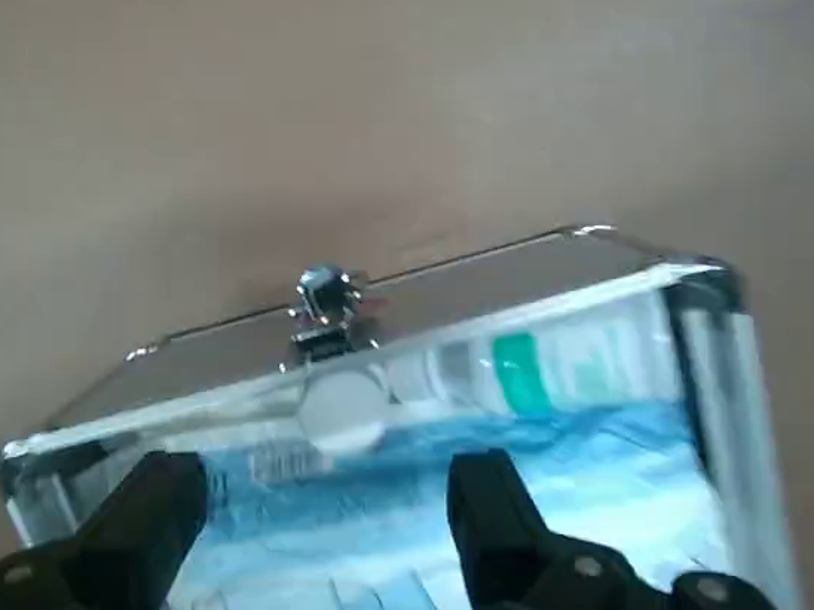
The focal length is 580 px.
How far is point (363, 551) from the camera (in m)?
0.202
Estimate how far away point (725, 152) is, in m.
0.272
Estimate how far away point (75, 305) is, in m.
0.310
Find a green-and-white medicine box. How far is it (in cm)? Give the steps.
Position in the image: (517, 368)
Opposite edges: (472, 374), (673, 345)
Apparent size = sqrt((673 - 472)**2 + (374 - 345)**2) = 203 px
Real size ~ 6.4 cm
Distance = focal length * real size / apparent size = 580 * 6.4 / 203 = 18.3 cm
